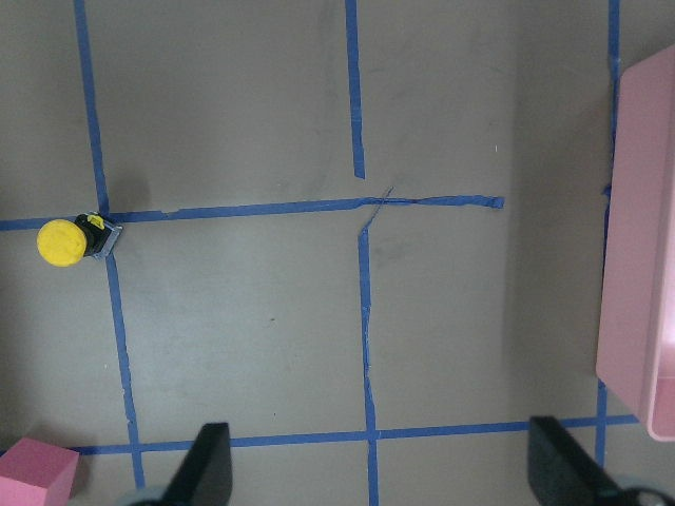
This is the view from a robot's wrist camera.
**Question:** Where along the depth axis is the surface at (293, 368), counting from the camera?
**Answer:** 49 centimetres.

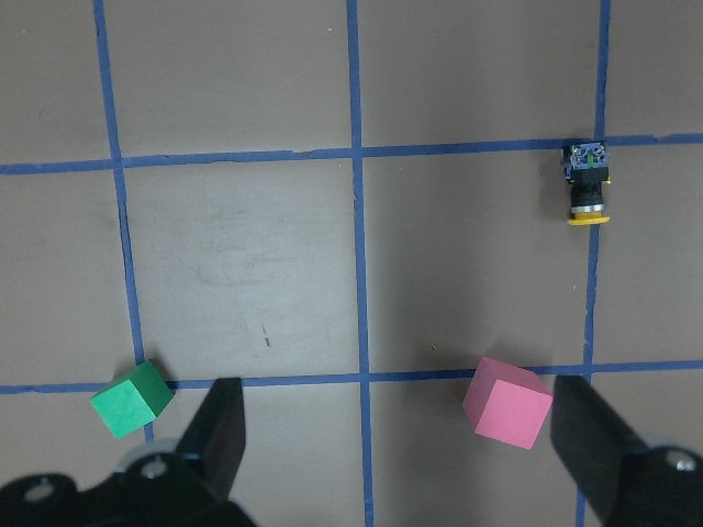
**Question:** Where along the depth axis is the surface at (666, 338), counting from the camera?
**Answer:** 54 centimetres.

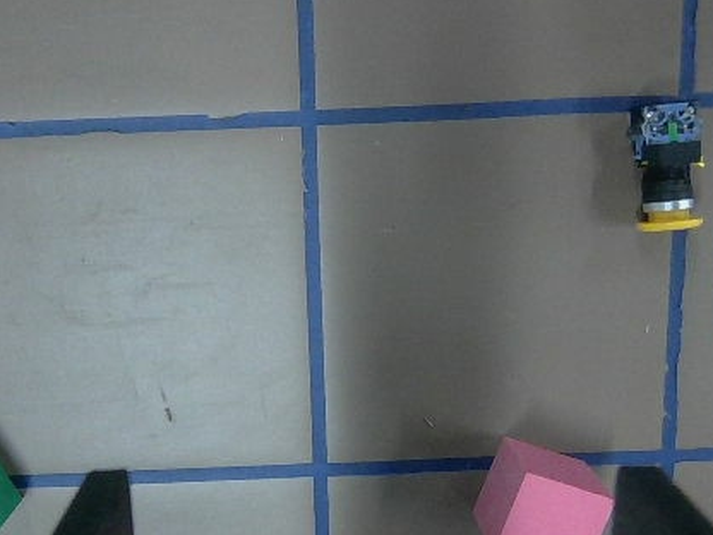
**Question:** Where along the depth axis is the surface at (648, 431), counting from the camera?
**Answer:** 55 centimetres.

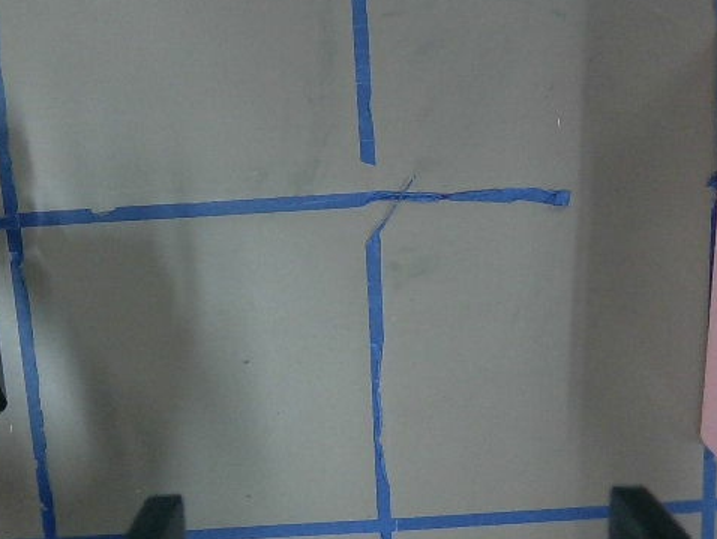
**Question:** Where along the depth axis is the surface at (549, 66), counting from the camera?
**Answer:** 46 centimetres.

